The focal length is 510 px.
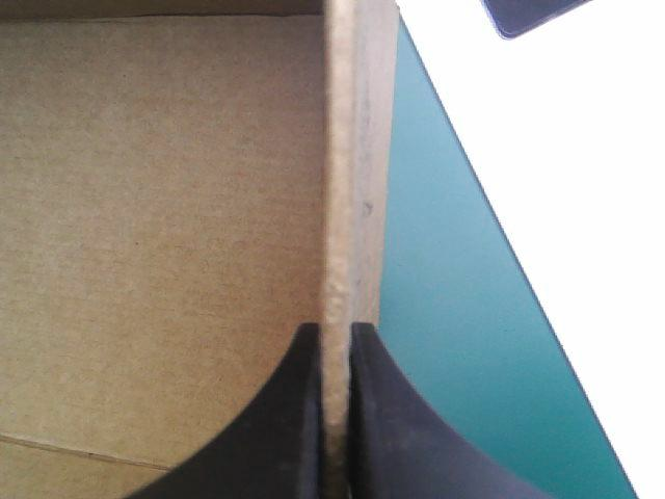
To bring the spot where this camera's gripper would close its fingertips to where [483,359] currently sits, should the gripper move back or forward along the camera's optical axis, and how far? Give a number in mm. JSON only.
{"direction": "forward", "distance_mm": 152}

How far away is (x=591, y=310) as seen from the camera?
0.28 m

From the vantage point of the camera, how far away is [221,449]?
0.07 metres

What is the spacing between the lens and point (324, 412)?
9.7 cm

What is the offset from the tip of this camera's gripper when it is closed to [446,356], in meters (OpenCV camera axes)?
(0.060, 0.037, 0.151)

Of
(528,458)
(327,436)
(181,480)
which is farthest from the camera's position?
(528,458)

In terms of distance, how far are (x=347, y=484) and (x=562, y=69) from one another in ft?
0.84

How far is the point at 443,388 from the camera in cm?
27.3

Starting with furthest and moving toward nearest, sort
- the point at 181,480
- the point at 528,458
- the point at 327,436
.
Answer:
the point at 528,458 > the point at 327,436 > the point at 181,480

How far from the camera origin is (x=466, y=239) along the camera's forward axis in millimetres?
276

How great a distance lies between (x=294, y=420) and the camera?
0.257 feet

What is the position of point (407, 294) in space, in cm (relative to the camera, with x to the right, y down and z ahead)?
(4.1, 3.7, 27.4)

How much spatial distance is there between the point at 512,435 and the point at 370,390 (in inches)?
8.68

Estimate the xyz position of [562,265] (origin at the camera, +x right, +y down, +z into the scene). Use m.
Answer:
(0.124, 0.022, 0.277)

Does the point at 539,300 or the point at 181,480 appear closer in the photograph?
the point at 181,480

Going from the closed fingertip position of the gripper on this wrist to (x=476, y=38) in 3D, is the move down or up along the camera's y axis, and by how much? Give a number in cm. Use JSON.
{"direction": "up", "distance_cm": 13.3}

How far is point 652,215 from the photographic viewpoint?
0.911 feet

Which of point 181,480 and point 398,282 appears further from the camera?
point 398,282

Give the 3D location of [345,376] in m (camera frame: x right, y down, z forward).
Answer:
(0.003, 0.029, 0.098)

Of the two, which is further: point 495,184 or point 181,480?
point 495,184

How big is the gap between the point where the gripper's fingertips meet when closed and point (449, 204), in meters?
0.17

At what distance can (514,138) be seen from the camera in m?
0.28

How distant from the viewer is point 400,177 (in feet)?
0.91

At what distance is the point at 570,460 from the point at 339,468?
23.0cm

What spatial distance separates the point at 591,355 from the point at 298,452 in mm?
253

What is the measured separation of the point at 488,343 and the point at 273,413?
21.7 centimetres

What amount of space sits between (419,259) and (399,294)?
0.071ft
